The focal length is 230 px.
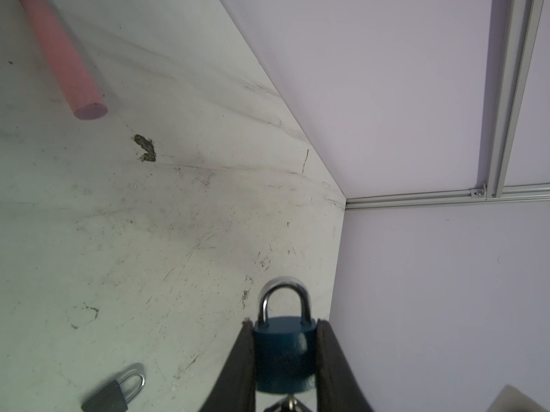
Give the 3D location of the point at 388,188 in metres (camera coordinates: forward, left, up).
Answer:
(0.708, -0.354, 0.051)

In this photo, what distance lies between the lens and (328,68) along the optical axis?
1.462 ft

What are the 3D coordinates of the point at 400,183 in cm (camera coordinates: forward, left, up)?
(67.6, -37.4, 6.3)

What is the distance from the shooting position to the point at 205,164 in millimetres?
345

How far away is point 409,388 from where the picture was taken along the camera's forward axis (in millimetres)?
531

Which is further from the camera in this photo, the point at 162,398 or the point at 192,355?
the point at 192,355

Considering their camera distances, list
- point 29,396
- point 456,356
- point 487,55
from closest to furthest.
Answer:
point 29,396, point 487,55, point 456,356

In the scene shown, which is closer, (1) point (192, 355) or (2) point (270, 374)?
(2) point (270, 374)

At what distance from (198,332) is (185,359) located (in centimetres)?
3.1

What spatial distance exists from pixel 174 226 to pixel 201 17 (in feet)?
0.954

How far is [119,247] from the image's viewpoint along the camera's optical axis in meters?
0.255

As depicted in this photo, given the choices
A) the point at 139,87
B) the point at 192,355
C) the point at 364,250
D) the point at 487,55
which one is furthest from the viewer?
the point at 364,250

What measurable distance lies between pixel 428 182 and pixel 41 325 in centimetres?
78.0

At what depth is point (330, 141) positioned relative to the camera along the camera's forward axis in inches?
23.88

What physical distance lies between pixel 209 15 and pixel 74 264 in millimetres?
364

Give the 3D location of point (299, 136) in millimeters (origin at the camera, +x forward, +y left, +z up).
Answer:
(554, -59, 155)

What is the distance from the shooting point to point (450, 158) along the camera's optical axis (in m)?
0.545

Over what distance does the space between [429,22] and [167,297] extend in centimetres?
52.1

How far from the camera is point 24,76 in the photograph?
0.207 m

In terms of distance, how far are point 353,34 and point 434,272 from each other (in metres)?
0.567

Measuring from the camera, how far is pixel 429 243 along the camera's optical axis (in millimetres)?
634

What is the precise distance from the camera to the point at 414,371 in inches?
21.18
